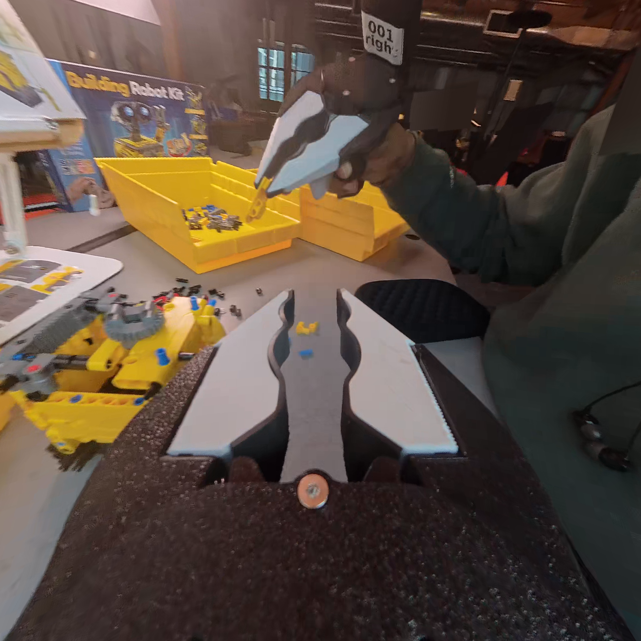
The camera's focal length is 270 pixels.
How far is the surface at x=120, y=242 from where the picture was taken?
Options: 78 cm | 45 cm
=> 45 cm
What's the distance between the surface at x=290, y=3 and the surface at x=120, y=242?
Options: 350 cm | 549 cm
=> 549 cm
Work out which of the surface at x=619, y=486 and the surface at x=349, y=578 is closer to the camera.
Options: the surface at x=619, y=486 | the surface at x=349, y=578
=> the surface at x=349, y=578
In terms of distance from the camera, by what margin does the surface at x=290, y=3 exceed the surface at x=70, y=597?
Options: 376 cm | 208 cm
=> 376 cm
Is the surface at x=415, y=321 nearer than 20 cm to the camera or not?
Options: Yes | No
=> No
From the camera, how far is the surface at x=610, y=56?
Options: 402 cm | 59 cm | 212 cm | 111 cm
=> 402 cm
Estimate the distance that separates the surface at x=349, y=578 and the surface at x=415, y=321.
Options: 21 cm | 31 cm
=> 31 cm
